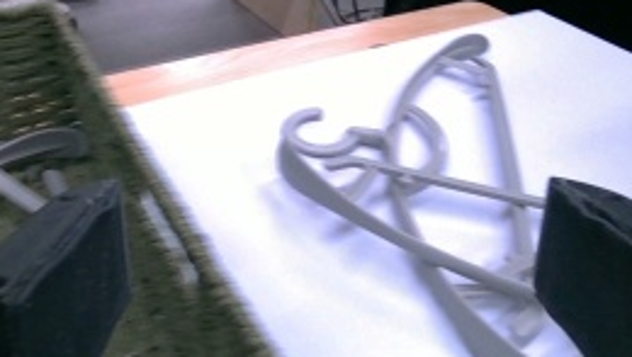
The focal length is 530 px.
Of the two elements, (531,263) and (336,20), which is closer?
(531,263)

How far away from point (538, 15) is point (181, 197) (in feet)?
1.86

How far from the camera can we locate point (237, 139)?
1.393 feet

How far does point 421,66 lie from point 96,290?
0.49 meters

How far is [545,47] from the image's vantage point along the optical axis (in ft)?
2.08

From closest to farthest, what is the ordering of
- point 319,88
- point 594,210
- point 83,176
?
point 594,210 → point 83,176 → point 319,88

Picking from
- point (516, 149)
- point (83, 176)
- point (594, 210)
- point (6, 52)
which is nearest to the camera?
point (594, 210)

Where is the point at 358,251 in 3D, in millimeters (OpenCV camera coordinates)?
(27, 47, 347)

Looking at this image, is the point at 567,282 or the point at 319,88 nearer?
the point at 567,282

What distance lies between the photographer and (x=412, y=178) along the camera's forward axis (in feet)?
1.30

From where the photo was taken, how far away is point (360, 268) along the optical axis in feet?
1.10

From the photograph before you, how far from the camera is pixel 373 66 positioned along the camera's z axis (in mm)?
547

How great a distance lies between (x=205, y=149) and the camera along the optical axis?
1.341ft

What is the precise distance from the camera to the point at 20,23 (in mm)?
309

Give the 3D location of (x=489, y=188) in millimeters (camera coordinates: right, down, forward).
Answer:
(125, 7, 391)

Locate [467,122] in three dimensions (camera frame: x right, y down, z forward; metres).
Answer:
(0.136, -0.050, 0.486)

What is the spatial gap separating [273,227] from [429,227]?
10.9 cm

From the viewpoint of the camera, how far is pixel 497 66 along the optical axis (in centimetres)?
58.1

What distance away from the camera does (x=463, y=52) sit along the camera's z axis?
0.57 m

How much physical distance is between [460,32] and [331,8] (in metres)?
1.31

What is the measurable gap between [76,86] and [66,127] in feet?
0.19

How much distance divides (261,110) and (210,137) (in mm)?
59

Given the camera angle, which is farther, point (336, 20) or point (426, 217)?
point (336, 20)
